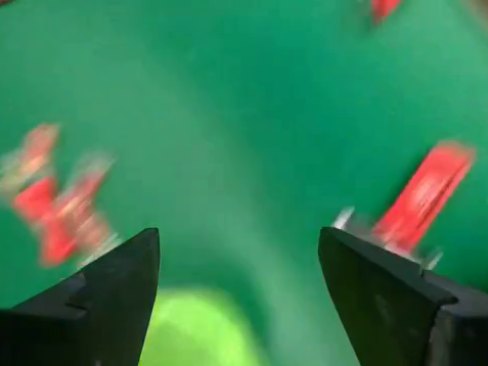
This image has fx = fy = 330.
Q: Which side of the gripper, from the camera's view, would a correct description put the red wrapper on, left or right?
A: Right
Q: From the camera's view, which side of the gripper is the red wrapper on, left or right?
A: Right
